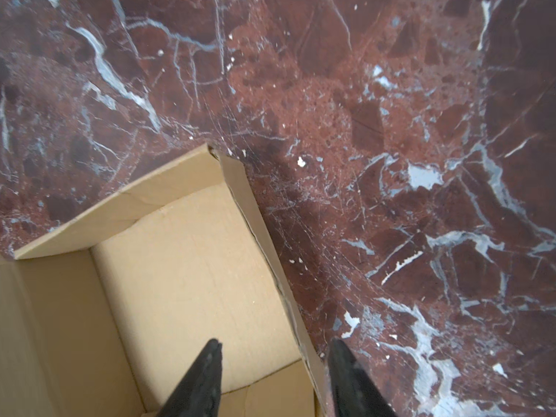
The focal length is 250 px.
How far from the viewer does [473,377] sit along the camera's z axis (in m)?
0.156

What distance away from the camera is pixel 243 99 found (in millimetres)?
180

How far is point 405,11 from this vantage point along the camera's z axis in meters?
0.160

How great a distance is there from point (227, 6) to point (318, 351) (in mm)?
243

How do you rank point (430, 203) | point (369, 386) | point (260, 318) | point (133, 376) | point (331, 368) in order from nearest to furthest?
point (369, 386) < point (331, 368) < point (430, 203) < point (260, 318) < point (133, 376)

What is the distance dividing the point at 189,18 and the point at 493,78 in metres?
0.210

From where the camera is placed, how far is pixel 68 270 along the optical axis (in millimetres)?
186

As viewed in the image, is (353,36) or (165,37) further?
(165,37)

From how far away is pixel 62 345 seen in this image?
167mm

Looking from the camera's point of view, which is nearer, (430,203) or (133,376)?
(430,203)

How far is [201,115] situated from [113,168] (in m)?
0.087

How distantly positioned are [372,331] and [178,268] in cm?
14.8

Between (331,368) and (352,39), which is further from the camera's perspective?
(352,39)

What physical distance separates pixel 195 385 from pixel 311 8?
208 millimetres

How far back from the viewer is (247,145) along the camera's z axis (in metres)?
0.180

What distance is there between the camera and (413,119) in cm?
16.0

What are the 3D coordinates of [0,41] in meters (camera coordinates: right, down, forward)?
(-0.256, -0.145, 0.221)

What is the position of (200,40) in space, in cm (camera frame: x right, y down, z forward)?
(-5.9, -11.9, 18.6)

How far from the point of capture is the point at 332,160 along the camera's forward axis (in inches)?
6.67

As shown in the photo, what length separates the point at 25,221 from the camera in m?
0.220

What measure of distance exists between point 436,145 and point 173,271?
0.203m

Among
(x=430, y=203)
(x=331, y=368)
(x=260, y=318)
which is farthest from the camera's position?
(x=260, y=318)

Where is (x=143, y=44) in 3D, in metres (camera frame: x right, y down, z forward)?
(-0.107, -0.122, 0.195)
